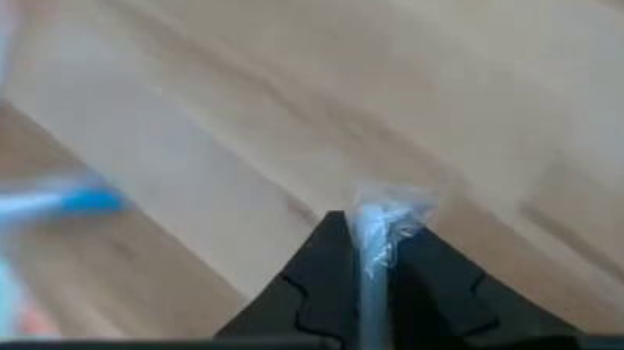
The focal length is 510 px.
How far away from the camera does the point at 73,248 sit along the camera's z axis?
22.8 centimetres

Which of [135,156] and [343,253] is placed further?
[135,156]

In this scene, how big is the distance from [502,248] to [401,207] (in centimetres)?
4.0

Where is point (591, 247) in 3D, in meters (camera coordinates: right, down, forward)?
(0.101, 0.026, 0.183)

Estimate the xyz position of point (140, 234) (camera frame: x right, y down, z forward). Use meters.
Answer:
(-0.074, 0.025, 0.222)

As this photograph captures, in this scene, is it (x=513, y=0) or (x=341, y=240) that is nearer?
(x=341, y=240)

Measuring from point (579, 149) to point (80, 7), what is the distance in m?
0.23

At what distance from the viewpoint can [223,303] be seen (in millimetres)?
210

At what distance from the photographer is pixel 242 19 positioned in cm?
22.5

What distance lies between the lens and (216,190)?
217 millimetres

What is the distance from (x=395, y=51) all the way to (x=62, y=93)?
0.16 meters

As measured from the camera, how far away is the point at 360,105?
0.682 feet

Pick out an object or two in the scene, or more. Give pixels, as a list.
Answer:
- wrapped toothbrush (371, 223)

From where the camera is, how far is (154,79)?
0.757 ft

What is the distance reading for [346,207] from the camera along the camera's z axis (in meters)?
0.20

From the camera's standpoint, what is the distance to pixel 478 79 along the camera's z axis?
19.9 cm

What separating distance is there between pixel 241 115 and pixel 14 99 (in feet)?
0.38

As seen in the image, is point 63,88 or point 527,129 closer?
point 527,129
